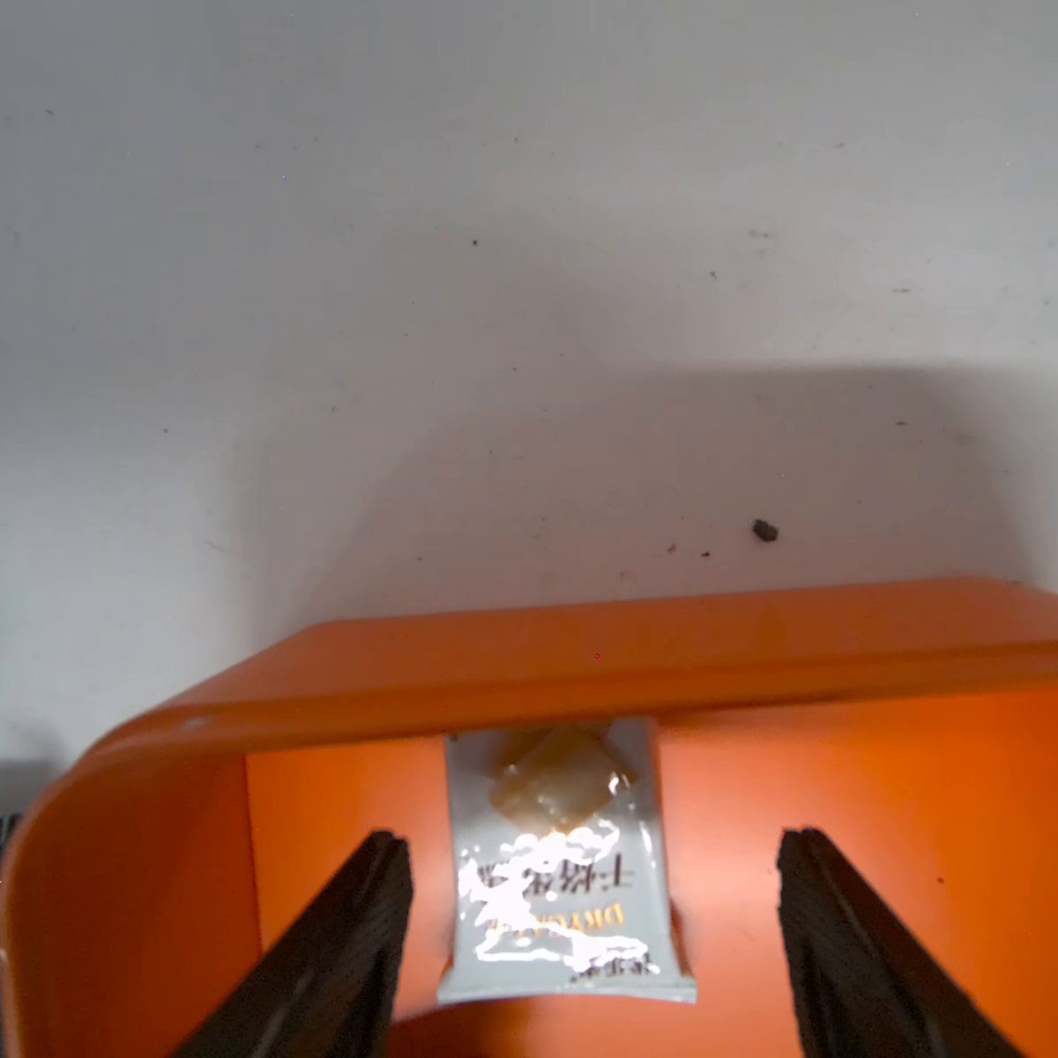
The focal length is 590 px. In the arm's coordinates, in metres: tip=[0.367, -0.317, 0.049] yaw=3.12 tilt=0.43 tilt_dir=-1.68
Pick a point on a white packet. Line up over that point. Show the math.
White packet: at (563, 909)
Spot straight below the gripper: (594, 784)
Gap right in the picture ≈ -0.006 m
Gap up in the picture ≈ -0.026 m
Picture right, in the arm's axes = (cos(yaw), sin(yaw)) = (cos(3.12), sin(3.12)) = (-1.000, 0.022)
Picture up, in the arm's axes = (-sin(yaw), cos(yaw)) = (-0.022, -1.000)
Move = gap right · picture right + gap up · picture up = -0.006 · (-1.000, 0.022) + (-0.026) · (-0.022, -1.000) = (0.007, 0.026) m
Goal = tip + move = (0.367, -0.317) + (0.007, 0.026) = (0.374, -0.291) m
Distance to move = √(0.007² + 0.026²) = 0.027 m
Lined up already (within 0.02 m)? 0.027 ≥ 0.02, so no
